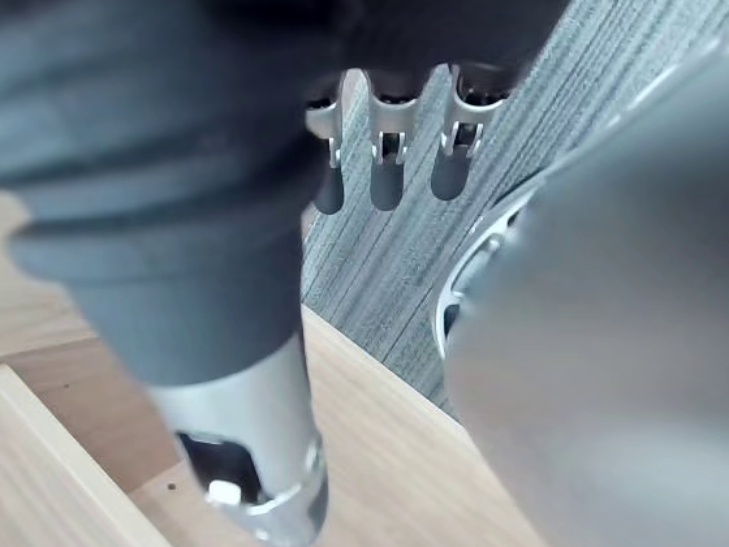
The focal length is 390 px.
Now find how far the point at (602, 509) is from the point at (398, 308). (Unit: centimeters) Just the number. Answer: 49.0
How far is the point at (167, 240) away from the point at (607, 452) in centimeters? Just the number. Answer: 16.2
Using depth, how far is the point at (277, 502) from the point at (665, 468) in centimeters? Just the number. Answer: 12.5
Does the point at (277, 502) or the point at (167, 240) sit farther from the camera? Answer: point at (277, 502)
